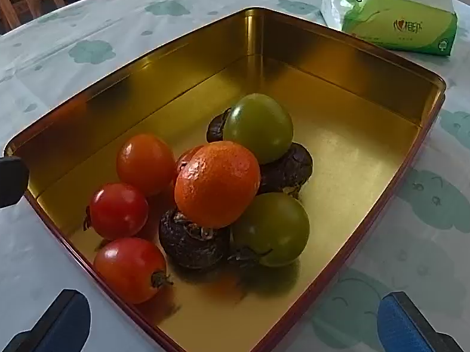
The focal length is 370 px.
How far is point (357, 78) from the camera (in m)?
0.268
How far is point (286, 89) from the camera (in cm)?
28.4
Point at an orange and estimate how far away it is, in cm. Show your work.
Position in the image: (215, 187)
Edge pixels: (189, 218), (246, 149)
Apparent span = √((246 - 189)² + (218 - 149)²) = 89 px
Physical span ≈ 3.8 cm
Distance = focal length · physical span / apparent span = 370 · 3.8 / 89 = 15.8 cm
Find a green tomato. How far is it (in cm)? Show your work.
Position in the image: (258, 123)
Edge pixels: (232, 108), (289, 146)
Apparent span = √((289 - 232)² + (146 - 108)²) = 69 px
Physical span ≈ 3.5 cm
Distance = focal length · physical span / apparent span = 370 · 3.5 / 69 = 18.8 cm
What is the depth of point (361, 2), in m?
0.309
